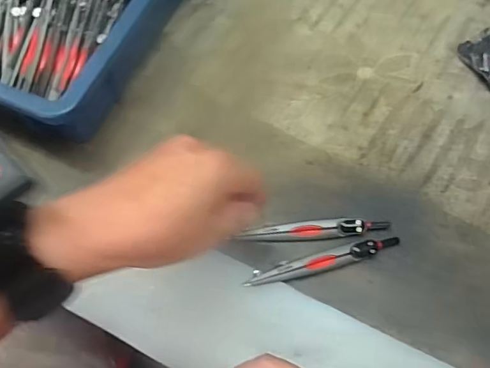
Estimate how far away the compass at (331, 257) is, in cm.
37.6
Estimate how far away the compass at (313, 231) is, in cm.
39.1
